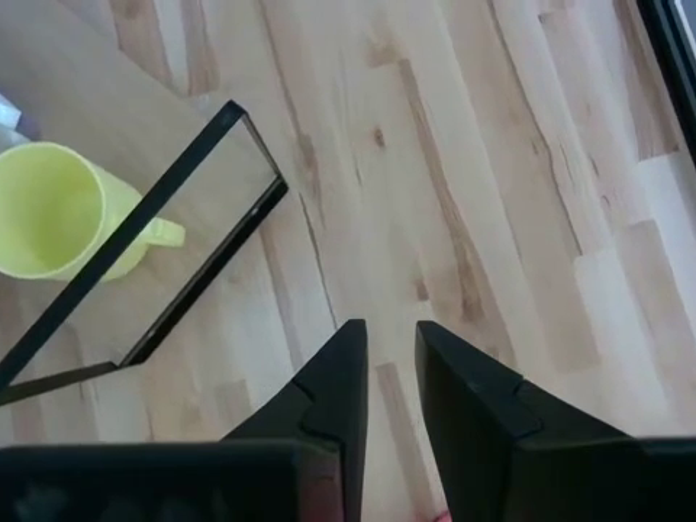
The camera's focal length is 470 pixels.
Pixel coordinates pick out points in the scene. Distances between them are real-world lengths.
distance pixel [179, 324] to pixel [541, 125]: 376 mm
distance from camera to pixel [179, 324]: 422 mm
lens-to-pixel [289, 61] distance: 444 mm
measured depth of pixel [148, 399]: 416 mm
pixel [664, 60]–pixel [289, 61] distance: 352 mm
which nearer pixel [469, 382] vs pixel [541, 125]: pixel [469, 382]
camera depth of pixel [692, 358]: 408 mm
